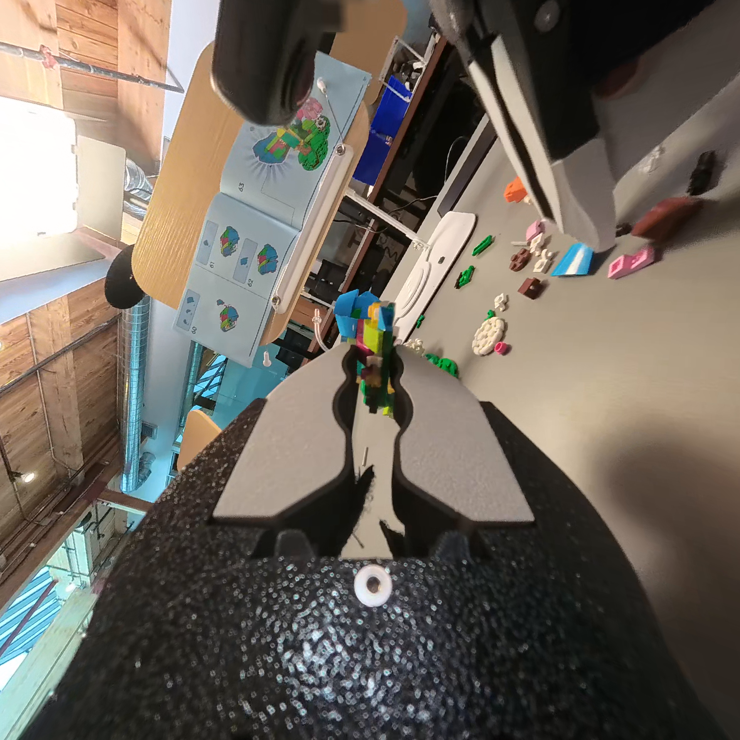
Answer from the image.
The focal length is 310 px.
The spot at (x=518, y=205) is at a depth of 26.2cm.
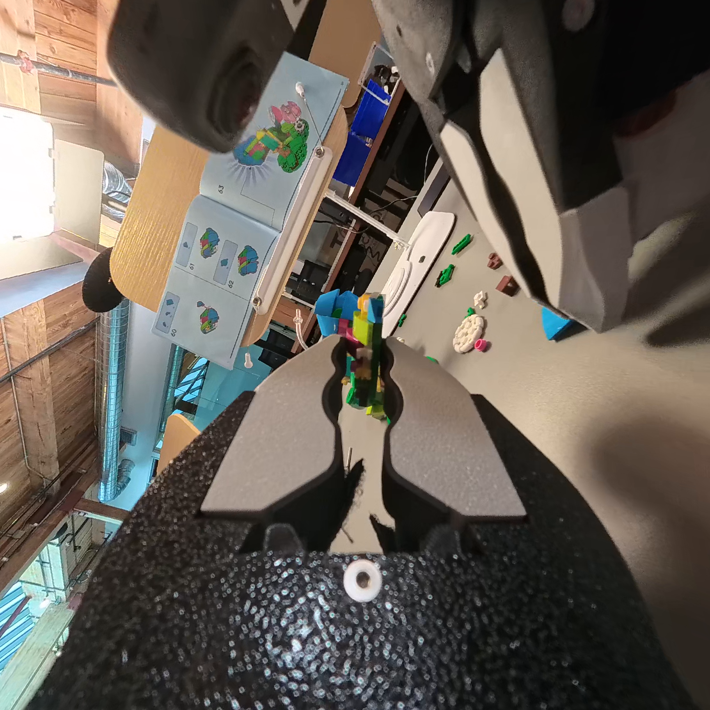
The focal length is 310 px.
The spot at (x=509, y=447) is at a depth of 7.6cm.
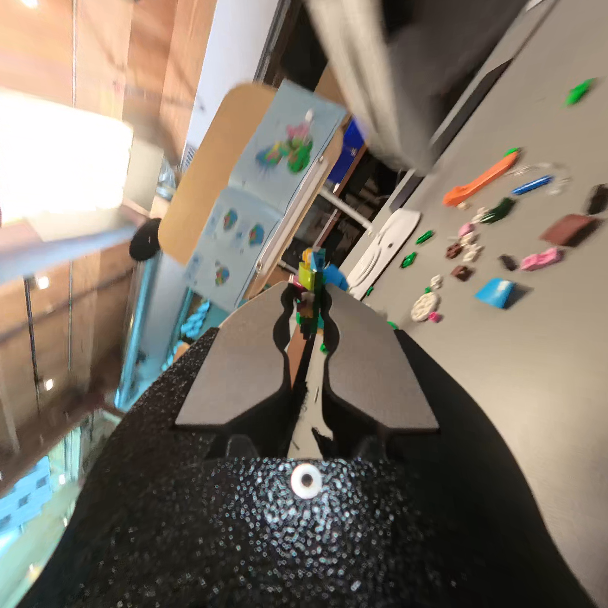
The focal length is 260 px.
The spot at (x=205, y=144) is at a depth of 45.9cm.
